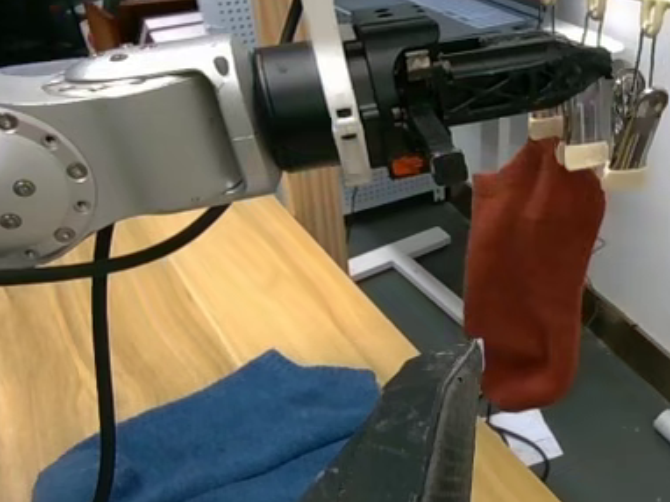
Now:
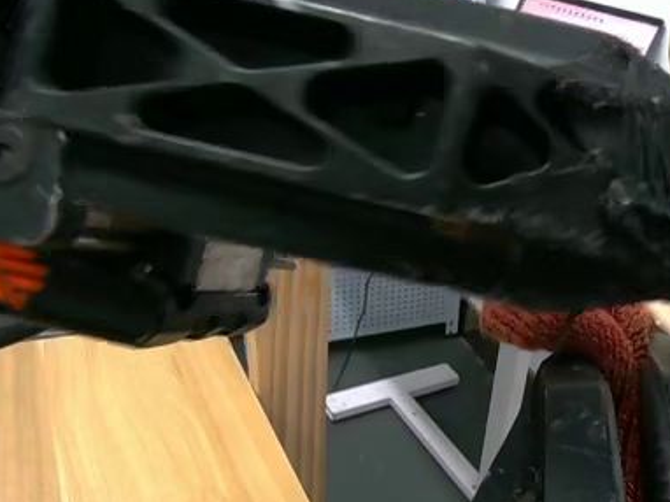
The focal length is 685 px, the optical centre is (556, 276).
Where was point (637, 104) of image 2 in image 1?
moved
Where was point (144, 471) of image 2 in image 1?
[232, 266]
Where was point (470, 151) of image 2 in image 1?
moved
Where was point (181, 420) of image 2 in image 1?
[246, 236]
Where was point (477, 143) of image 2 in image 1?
moved
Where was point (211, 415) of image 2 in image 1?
[266, 231]
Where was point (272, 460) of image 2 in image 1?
[315, 253]
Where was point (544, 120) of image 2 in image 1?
moved
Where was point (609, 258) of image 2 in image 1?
moved
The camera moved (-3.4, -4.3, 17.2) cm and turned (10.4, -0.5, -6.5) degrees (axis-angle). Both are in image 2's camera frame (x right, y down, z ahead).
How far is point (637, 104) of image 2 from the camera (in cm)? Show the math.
In image 1: it moved, so can't triangulate
Estimated depth ≈ 6.6 cm
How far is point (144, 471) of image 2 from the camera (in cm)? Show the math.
In image 1: (232, 266)
Lens distortion: too large to triangulate
Estimated depth ≈ 35.5 cm
